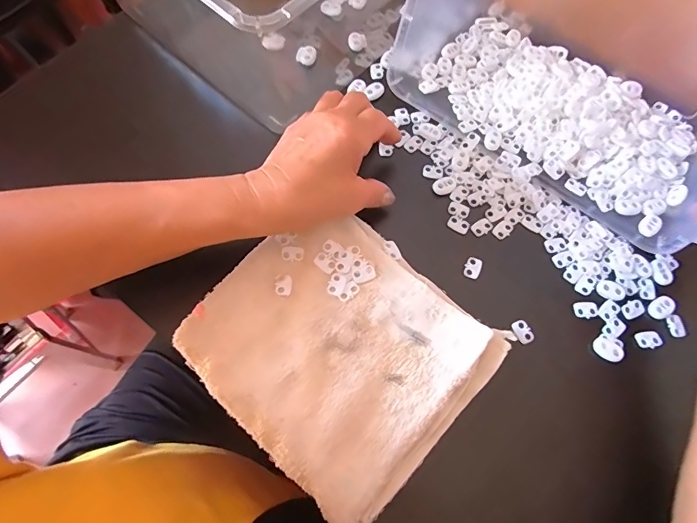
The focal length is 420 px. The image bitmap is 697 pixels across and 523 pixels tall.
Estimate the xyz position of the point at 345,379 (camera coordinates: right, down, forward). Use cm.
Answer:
(-0.2, 8.6, 30.5)

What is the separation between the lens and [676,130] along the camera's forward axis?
1.300 ft

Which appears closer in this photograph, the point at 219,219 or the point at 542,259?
the point at 219,219

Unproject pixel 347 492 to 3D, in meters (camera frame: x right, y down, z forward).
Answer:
(-0.001, 0.150, 0.273)

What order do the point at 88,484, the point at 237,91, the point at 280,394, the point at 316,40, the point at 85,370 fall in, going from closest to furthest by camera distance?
the point at 88,484, the point at 280,394, the point at 316,40, the point at 237,91, the point at 85,370

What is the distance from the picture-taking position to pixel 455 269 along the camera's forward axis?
355 mm

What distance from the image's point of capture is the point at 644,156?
37.9 cm

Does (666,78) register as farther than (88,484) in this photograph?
Yes

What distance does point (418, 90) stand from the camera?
1.335 ft

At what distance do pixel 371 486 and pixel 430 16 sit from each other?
442 millimetres

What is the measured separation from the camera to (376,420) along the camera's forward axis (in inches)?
11.64

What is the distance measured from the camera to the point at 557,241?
1.203 ft

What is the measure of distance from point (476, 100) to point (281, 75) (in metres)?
0.363

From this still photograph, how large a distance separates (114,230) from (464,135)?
0.303m

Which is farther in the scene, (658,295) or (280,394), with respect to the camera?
(658,295)

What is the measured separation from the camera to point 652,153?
1.252ft

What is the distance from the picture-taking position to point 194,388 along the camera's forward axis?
1.566ft

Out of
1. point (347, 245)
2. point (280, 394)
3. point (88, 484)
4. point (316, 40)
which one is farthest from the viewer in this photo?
point (316, 40)

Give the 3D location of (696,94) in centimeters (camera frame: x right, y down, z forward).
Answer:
(32.3, -15.5, 39.1)

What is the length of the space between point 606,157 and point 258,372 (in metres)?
0.351

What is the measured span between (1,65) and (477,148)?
526mm

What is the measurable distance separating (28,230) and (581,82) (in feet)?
1.530

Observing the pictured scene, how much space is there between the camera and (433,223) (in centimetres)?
37.2
